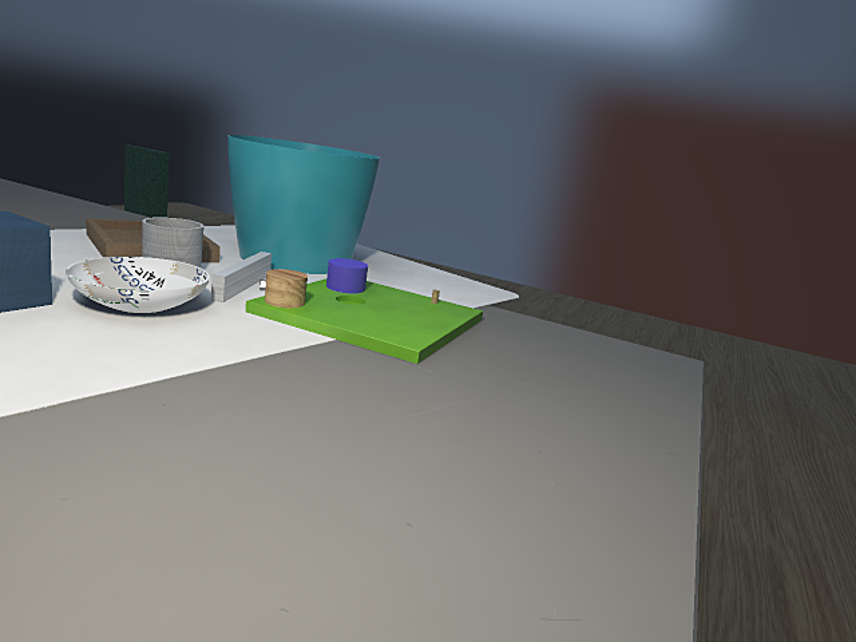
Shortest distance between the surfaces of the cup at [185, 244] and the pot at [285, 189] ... 0.063 metres
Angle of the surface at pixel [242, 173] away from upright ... 7°
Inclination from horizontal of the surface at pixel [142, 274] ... 42°
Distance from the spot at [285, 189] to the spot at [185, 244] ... 0.119 metres
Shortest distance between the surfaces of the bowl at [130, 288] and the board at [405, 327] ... 0.034 metres
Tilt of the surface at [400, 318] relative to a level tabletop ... 0°
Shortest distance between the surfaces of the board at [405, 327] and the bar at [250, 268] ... 0.029 metres
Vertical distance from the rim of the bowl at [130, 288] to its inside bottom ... 0.025 metres
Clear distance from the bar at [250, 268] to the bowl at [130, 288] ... 0.007 metres
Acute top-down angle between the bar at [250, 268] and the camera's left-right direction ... 84°
